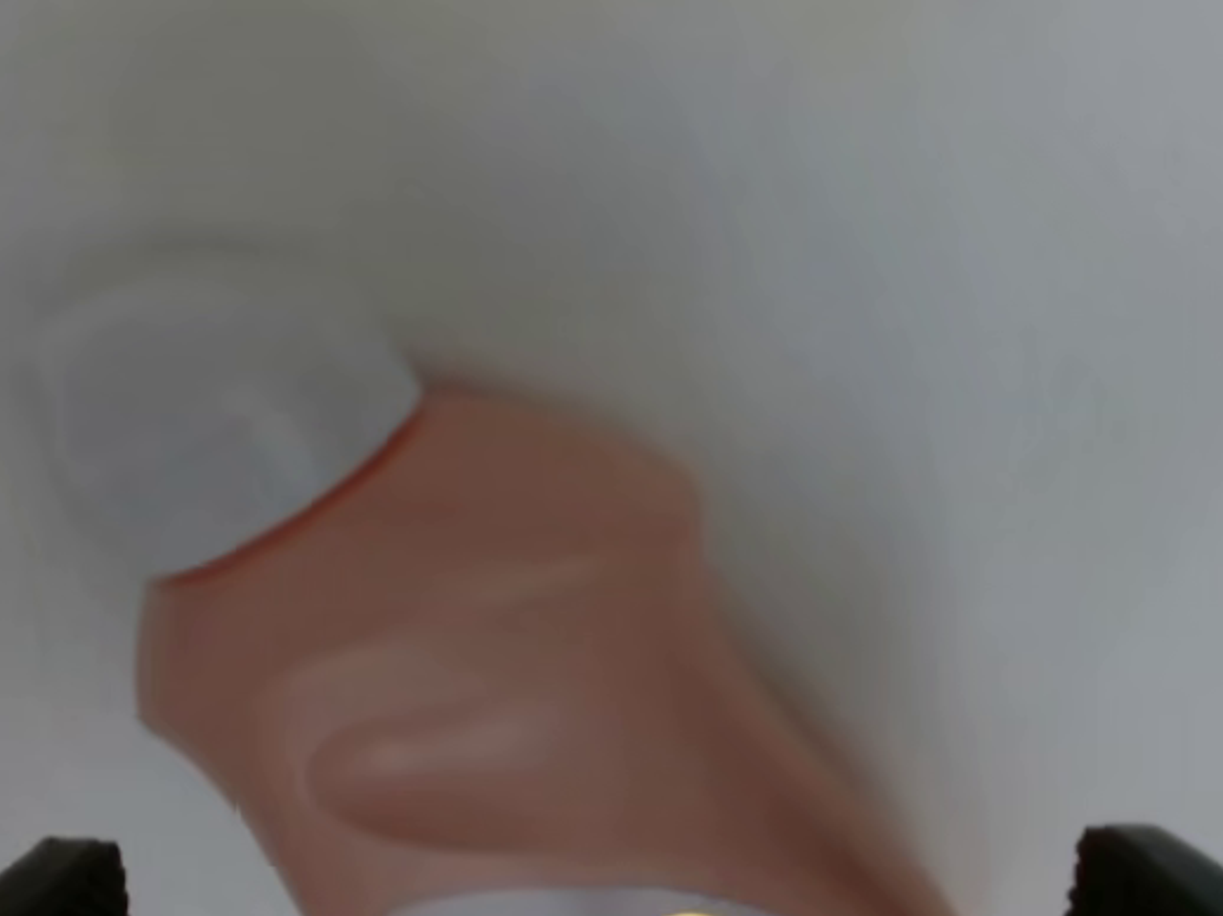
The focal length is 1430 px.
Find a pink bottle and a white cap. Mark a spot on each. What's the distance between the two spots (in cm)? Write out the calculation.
Pink bottle: at (563, 742), depth ≈ 12.2 cm
White cap: at (220, 416), depth ≈ 11.8 cm
Offset in the image plane ≈ 3.9 cm
Depth offset = 12.2 - 11.8 = 0.4 cm
Straight-line distance = sqrt(offset in the image plane^2 + depth offset^2) = sqrt(3.9^2 + 0.4^2) = 3.9 cm
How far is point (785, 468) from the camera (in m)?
0.138
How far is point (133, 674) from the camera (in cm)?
14.7
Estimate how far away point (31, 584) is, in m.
0.143
